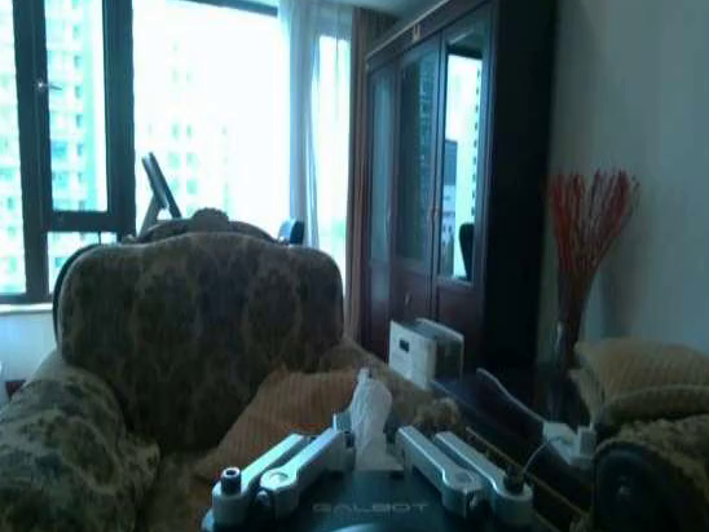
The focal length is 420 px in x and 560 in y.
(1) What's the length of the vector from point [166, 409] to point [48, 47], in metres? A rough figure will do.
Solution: approx. 2.7 m
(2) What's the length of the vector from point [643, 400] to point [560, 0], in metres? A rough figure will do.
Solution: approx. 1.7 m
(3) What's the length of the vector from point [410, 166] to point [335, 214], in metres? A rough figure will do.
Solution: approx. 1.0 m
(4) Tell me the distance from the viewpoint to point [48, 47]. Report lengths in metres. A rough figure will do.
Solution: approx. 2.9 m
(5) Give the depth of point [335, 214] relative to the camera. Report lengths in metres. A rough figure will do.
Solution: approx. 3.8 m
